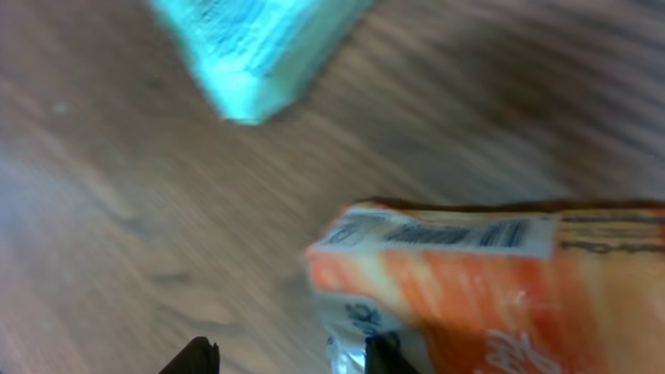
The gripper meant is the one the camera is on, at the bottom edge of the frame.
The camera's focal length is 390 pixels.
The image puts the teal packet at a depth of 87 millimetres.
Depth aside, aligning with the teal packet needs a move of 10 millimetres to the left and 70 millimetres up.
